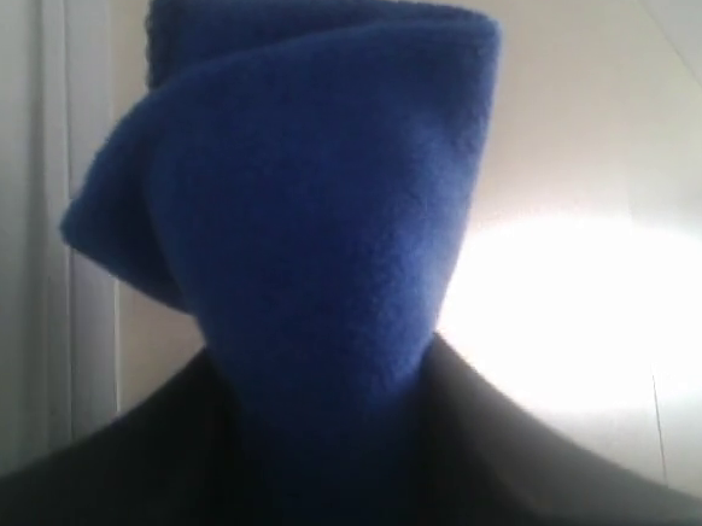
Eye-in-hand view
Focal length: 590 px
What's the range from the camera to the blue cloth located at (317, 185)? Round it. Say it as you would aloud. Eight centimetres.
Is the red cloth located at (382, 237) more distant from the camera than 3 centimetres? Red cloth not visible.
